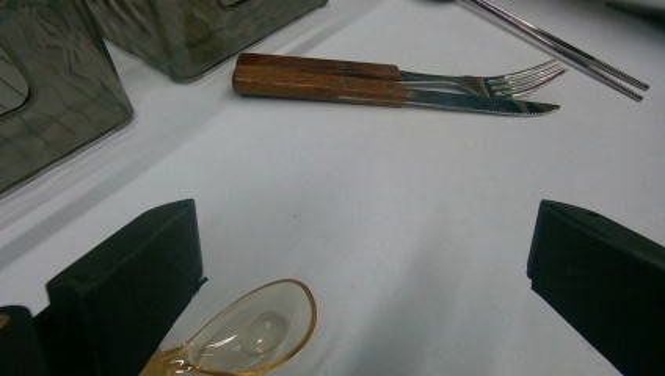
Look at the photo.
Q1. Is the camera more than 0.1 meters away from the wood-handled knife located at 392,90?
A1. Yes

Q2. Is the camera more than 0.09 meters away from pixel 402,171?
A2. Yes

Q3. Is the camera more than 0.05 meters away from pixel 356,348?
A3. Yes

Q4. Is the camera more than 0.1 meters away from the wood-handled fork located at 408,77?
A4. Yes

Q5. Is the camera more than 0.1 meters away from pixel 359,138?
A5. Yes

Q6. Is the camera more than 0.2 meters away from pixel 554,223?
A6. No

